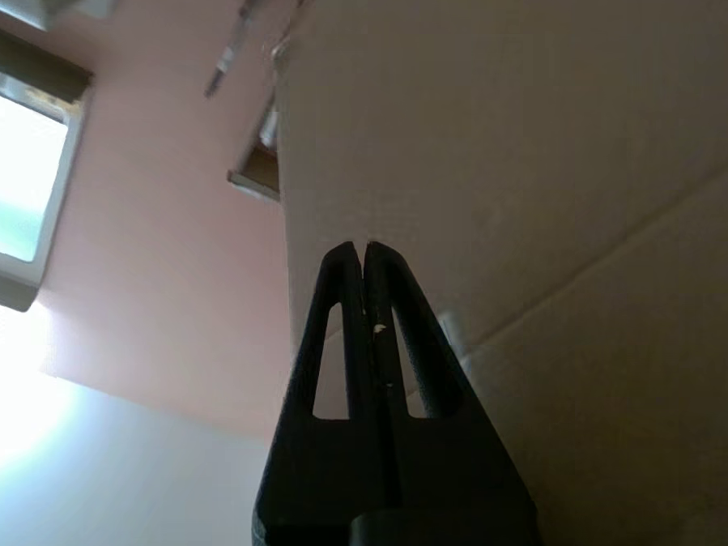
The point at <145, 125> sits 1.26 m from the camera.
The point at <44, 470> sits 1.62 m from the camera.
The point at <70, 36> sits 1.12 m from the camera.
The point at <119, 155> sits 1.30 m from the camera.
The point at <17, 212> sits 1.37 m from the camera.
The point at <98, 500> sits 1.68 m from the camera.
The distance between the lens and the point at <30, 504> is 1.57 m.
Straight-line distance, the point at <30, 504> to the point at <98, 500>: 0.21 m.
